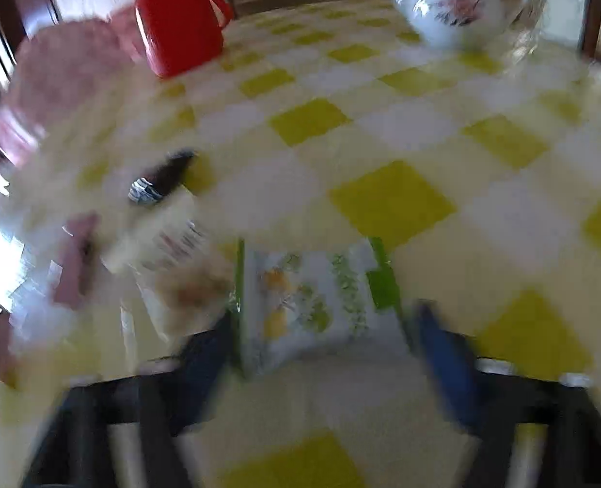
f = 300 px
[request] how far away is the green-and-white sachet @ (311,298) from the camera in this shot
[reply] 111 millimetres
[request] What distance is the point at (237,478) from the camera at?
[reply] 94 millimetres
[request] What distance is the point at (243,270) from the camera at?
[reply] 119 millimetres
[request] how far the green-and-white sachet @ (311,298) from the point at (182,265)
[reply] 67 millimetres
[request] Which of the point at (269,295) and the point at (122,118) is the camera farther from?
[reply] The point at (122,118)
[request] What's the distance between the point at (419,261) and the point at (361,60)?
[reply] 265 millimetres
